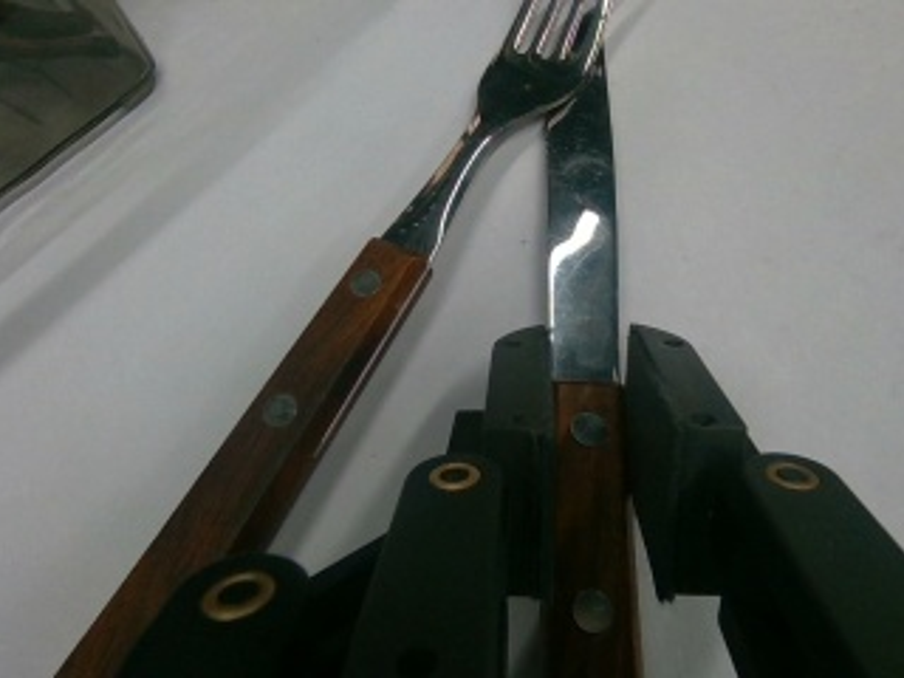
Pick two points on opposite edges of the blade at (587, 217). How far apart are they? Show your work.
Physical size ≈ 1.3 cm
Endpoints: (550, 218), (615, 217)
Size in the image = √((615 - 550)² + (218 - 217)²) = 65 px
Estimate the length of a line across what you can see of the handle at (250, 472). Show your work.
Physical size ≈ 1.3 cm
Endpoints: (218, 449), (291, 502)
Size in the image = √((291 - 218)² + (502 - 449)²) = 90 px
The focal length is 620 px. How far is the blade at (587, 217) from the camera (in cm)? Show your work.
Distance from the camera = focal length × physical size / size in the image = 620 × 1.3 / 65 = 12.4 cm
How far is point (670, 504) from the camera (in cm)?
7.3
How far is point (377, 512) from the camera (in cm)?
10.5
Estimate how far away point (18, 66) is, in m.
0.120
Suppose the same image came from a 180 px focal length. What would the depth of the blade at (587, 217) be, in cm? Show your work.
Distance from the camera = focal length × physical size / size in the image = 180 × 1.3 / 65 = 3.6 cm
